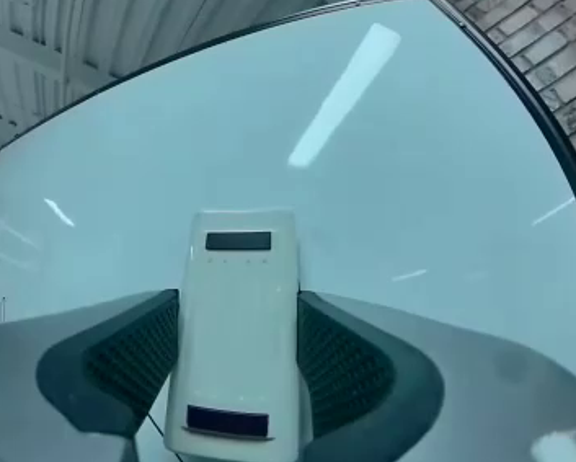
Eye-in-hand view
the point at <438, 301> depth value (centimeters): 11.6
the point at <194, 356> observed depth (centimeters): 9.6
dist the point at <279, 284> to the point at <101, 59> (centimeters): 218.2
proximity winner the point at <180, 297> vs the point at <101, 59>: point at <180, 297>
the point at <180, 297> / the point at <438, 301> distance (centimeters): 11.9
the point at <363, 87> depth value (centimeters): 17.5
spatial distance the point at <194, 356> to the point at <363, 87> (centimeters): 20.9
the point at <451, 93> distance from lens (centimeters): 15.1
